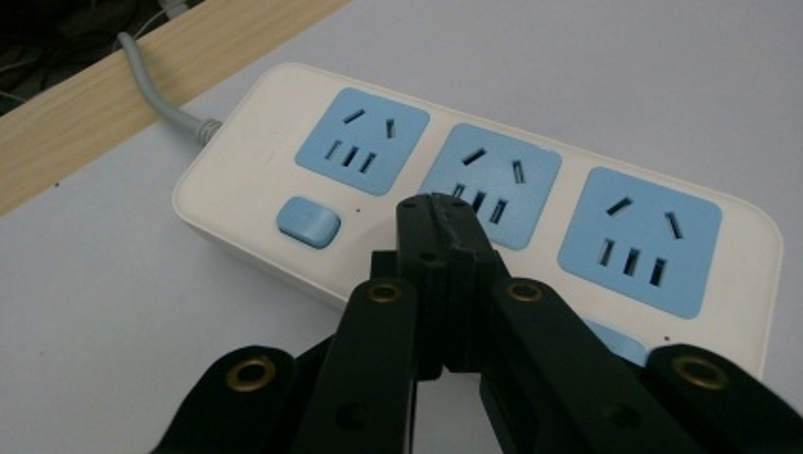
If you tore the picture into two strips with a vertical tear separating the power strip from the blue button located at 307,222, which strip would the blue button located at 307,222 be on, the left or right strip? Left.
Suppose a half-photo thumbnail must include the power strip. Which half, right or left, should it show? Right.
